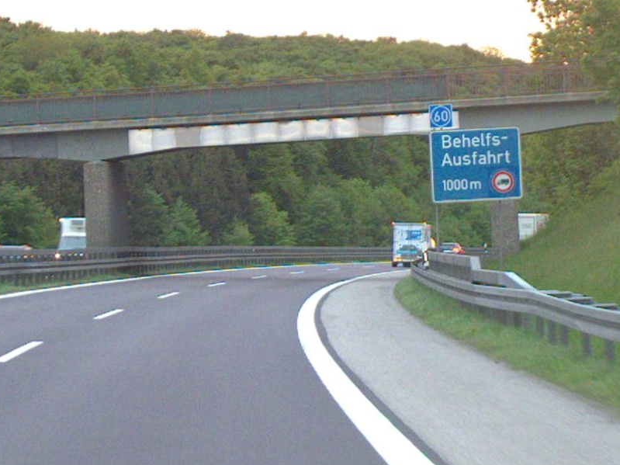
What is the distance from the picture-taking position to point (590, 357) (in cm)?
2987

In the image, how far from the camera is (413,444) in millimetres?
19219

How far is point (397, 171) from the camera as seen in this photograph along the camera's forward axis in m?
74.1

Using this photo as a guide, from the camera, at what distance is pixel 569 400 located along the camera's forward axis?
2433 centimetres

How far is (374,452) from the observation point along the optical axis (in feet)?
61.6

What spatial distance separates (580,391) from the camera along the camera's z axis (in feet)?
83.5
